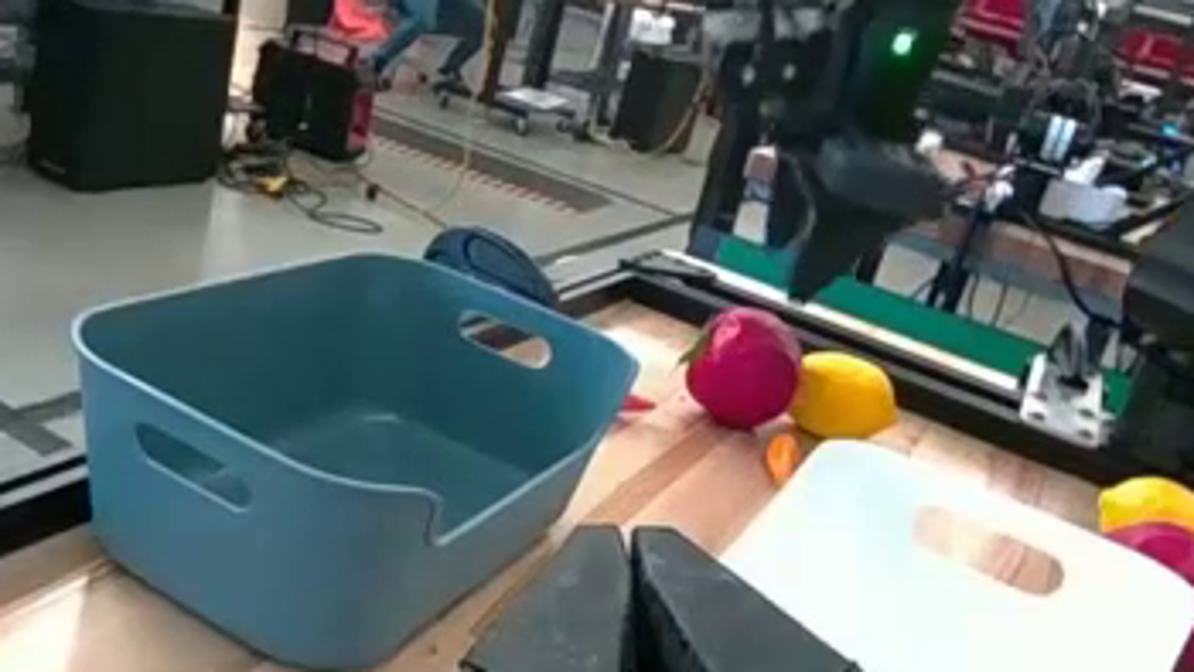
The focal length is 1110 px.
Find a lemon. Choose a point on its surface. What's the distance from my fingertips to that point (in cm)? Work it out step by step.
Where the fingertips would meet: at (639, 585), depth ≈ 11.0 cm
Lemon: at (844, 400), depth ≈ 64.5 cm
Forward = object depth - fingertip depth = 64.5 - 11.0 = 53.5 cm
Right of the fingertips ≈ 16.9 cm
Down from the fingertips ≈ -1.4 cm
Distance = √(forward² + right² + down²) = √(53.5² + 16.9² + (-1.4)²) = 56.1 cm
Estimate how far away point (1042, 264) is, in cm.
172.0
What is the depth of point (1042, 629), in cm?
40.2
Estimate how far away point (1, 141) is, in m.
3.812
